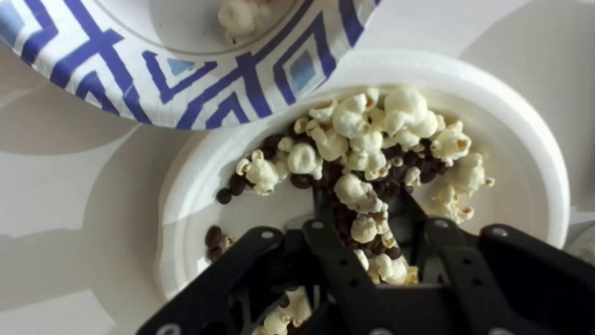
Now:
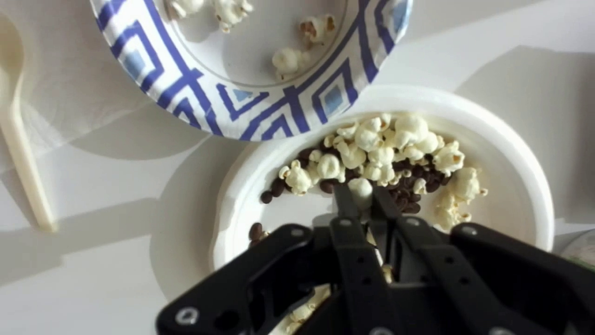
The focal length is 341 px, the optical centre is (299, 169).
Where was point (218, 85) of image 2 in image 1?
[146, 53]
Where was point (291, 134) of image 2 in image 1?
[246, 119]
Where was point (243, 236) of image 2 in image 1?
[198, 242]
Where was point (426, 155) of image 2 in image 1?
[422, 140]
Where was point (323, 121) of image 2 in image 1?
[290, 100]
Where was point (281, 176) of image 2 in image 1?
[240, 171]
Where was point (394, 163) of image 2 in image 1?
[383, 150]
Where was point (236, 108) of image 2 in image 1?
[170, 85]
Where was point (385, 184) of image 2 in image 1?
[375, 176]
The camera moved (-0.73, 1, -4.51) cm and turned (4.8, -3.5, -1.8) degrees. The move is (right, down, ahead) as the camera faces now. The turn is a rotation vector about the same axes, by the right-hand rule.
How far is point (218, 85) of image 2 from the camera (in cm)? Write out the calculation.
Same point in image 1: (146, 53)
Lens distortion: small
With the camera's turn undone = (146, 53) rotated by (-4.8, 3.5, 1.8) degrees = (177, 82)
Parallax in x = 177 − 218 = -41 px
Pixels from centre = 177 − 299 = -122 px
Depth = (focal length × move right − pixels from centre × move ahead) / parallax = (341 × (-0.73) − (-122) × (-4.51)) / (-41) = (-248.93 − 550.22) / (-41) = -799.15 / (-41) = 19.5 cm
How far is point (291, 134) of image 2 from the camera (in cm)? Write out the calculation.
Same point in image 1: (246, 119)
Lens distortion: small
With the camera's turn undone = (246, 119) rotated by (-4.8, 3.5, 1.8) degrees = (269, 147)
Parallax in x = 269 − 291 = -22 px
Pixels from centre = 269 − 299 = -30 px
Depth = (focal length × move right − pixels from centre × move ahead) / parallax = (341 × (-0.73) − (-30) × (-4.51)) / (-22) = (-248.93 − 135.3) / (-22) = -384.23 / (-22) = 17.5 cm
